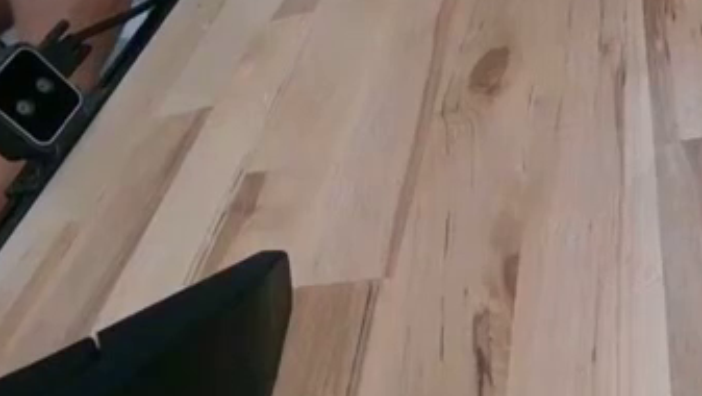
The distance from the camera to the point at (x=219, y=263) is 28cm.
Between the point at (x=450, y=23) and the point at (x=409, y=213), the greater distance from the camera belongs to the point at (x=450, y=23).
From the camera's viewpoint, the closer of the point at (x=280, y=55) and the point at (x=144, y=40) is the point at (x=280, y=55).
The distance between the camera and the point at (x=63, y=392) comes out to 7cm.
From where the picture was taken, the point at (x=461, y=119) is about 27cm away.
